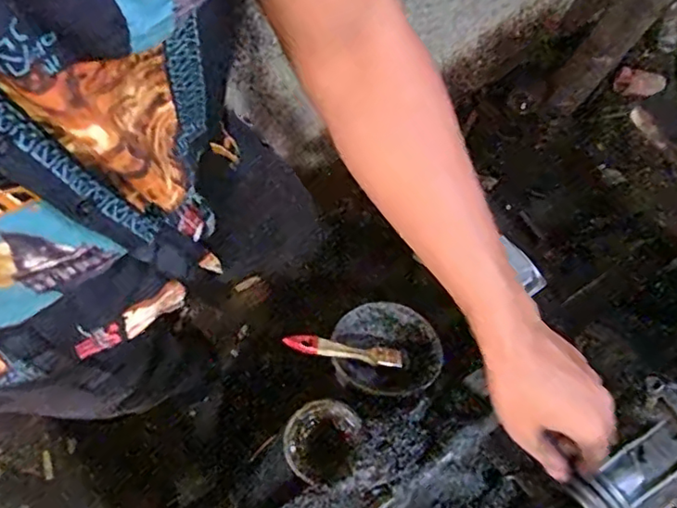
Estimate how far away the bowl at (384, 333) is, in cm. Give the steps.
Edges: (330, 360), (444, 360)
Physical size across the line of sight ~ 13.5 cm
Apparent size = 444 - 330 = 114 px
Focal length ~ 600 px
Depth = focal length * physical size / apparent size = 600 * 13.5 / 114 = 71.1 cm
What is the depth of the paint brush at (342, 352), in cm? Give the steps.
Edges: (282, 340), (403, 360)
Physical size across the line of sight ~ 14.2 cm
Apparent size = sqrt((403 - 282)**2 + (360 - 340)**2) = 123 px
Depth = focal length * physical size / apparent size = 600 * 14.2 / 123 = 69.3 cm
